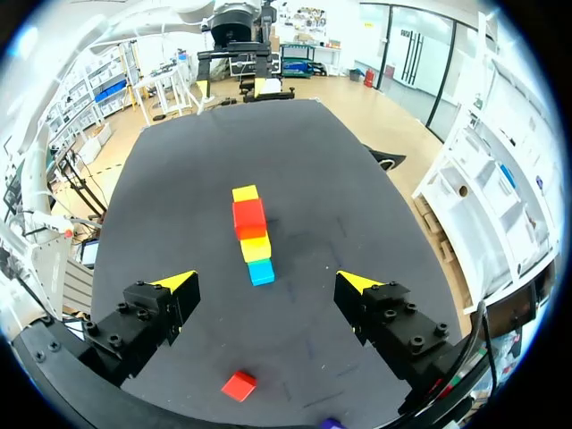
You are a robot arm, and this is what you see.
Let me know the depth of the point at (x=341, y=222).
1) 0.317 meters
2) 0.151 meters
1)
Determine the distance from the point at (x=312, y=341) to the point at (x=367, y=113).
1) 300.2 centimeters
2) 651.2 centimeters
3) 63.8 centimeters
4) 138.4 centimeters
1)
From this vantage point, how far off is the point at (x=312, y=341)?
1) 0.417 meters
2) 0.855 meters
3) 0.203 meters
3)
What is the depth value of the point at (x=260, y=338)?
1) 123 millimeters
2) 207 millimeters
2)
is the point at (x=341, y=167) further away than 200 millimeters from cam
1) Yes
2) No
1)
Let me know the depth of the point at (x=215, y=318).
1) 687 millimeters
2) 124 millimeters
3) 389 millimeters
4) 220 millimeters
4)
